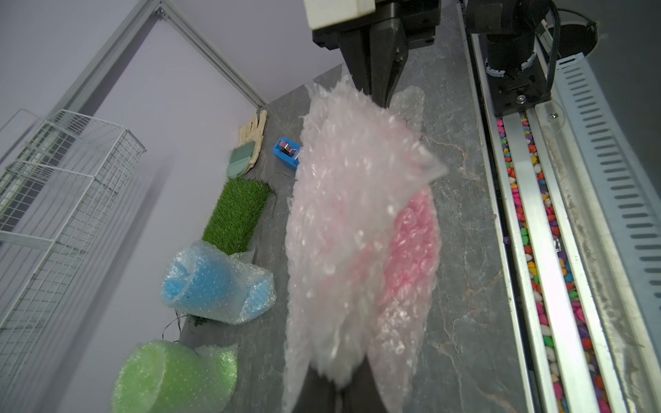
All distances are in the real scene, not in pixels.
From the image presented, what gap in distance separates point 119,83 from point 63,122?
166mm

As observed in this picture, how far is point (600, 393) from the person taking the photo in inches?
8.55

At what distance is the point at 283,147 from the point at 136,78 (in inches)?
17.23

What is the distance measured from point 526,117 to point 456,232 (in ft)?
0.67

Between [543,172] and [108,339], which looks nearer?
[543,172]

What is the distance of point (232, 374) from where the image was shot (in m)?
0.44

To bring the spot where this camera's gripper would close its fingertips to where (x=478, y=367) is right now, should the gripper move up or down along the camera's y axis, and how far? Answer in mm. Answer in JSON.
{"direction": "down", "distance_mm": 126}

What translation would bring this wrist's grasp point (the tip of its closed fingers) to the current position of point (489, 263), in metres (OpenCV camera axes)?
(0.201, 0.022, 0.205)

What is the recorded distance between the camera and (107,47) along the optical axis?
21.84 inches

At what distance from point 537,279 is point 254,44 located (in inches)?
34.98

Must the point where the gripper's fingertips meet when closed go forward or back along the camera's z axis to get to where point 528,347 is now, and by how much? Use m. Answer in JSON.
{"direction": "forward", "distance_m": 0.161}

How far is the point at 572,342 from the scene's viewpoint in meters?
0.24

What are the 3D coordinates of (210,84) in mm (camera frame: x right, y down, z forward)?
(-422, -380, 791)

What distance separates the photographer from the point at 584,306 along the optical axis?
245 mm

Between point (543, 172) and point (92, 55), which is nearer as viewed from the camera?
point (543, 172)

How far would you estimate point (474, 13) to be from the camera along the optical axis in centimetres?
31.2

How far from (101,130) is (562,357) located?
0.88 meters

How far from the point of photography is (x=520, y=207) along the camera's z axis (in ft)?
1.02

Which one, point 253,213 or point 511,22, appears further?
point 253,213

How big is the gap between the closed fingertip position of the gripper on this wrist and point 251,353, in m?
0.45

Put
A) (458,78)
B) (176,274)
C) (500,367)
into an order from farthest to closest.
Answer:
(458,78)
(176,274)
(500,367)

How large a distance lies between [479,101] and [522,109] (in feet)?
0.22

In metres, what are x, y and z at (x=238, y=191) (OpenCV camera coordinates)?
(-0.260, -0.031, 0.633)

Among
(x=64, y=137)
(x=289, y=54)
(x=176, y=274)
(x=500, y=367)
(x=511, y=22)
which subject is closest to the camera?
(x=500, y=367)

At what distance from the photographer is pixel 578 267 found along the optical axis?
0.26m

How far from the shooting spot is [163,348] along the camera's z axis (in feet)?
1.09

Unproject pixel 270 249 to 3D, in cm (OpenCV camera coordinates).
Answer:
(-14.7, 9.8, 53.8)
